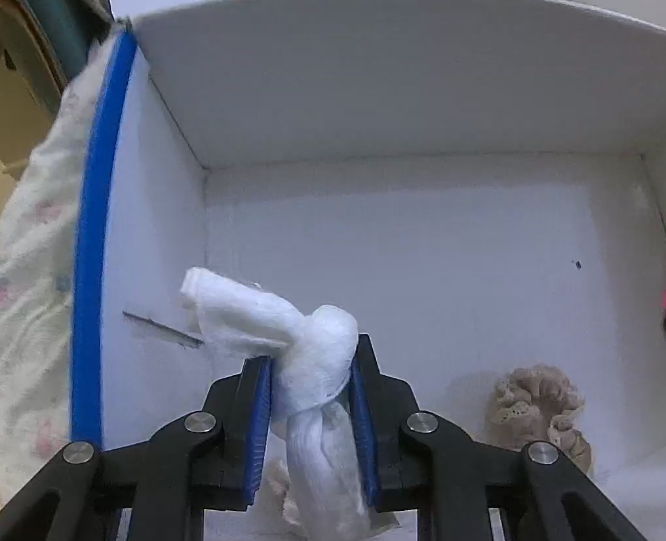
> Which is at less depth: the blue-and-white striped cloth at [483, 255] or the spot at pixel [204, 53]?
Not found
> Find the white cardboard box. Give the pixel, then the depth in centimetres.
[446, 107], 19.4 cm
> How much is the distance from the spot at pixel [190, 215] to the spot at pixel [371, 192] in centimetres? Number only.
10.4
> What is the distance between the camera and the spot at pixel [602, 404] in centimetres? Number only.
19.3
